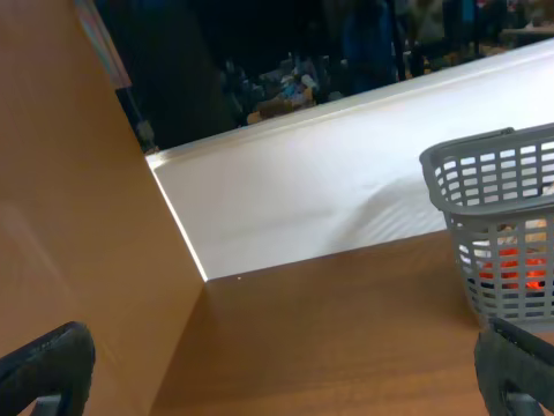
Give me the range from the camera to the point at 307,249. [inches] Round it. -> roughly 40in
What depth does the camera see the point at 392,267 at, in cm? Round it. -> roughly 89cm
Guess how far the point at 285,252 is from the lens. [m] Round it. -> roughly 1.03m
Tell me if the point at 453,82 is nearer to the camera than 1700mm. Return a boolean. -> true
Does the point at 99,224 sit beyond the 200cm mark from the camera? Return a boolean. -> false
